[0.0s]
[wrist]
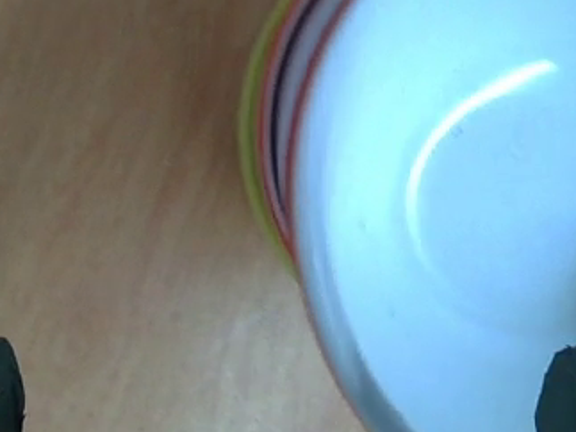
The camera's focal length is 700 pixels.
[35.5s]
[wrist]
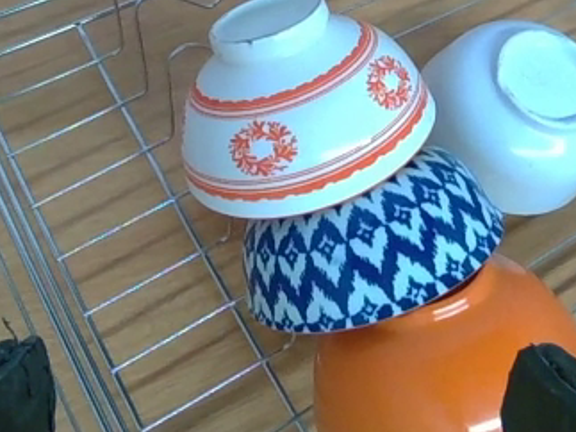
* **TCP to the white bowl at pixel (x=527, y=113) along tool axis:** 244 mm
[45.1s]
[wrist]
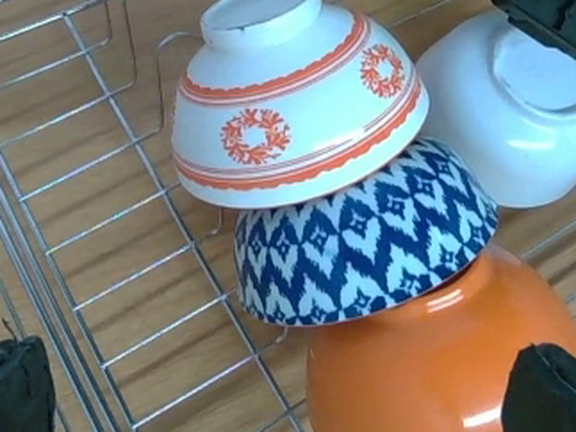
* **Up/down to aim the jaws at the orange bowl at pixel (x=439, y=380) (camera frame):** down
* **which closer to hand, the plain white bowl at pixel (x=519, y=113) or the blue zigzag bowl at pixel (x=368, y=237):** the blue zigzag bowl
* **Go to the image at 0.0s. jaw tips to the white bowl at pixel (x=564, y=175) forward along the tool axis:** 64 mm
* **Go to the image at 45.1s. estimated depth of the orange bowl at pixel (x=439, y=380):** 239 mm
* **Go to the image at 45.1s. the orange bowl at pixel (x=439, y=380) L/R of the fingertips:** right
